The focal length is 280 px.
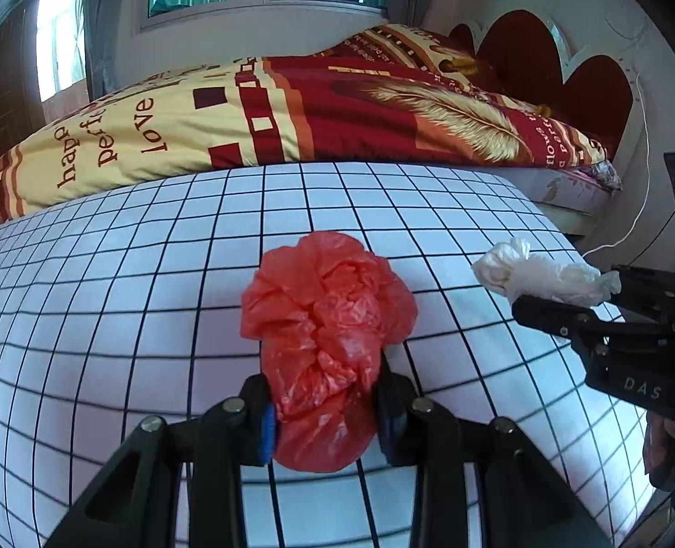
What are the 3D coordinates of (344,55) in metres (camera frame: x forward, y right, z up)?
(1.124, 0.052, 1.146)

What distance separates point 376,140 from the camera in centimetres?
36.2

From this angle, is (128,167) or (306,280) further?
(128,167)

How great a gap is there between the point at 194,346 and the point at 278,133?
0.29m

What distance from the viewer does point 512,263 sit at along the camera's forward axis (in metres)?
0.15

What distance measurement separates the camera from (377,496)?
4.24 inches

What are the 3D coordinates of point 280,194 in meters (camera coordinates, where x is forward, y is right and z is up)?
(0.287, -0.061, 0.086)

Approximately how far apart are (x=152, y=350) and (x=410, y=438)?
0.17m

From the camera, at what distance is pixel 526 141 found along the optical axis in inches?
16.46

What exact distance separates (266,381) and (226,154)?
0.34m

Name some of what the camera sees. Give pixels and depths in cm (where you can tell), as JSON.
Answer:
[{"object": "red headboard", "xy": [540, 63]}, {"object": "crumpled red plastic bag", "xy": [326, 336], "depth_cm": 8.9}]

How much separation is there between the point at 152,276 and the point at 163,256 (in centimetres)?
2.3

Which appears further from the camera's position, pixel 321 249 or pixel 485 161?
pixel 485 161

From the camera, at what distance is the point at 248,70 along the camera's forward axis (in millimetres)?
511

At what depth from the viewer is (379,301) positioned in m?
0.11

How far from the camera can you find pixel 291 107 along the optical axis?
0.33 metres

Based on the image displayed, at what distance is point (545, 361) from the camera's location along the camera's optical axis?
0.544 feet

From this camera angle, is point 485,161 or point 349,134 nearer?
point 349,134
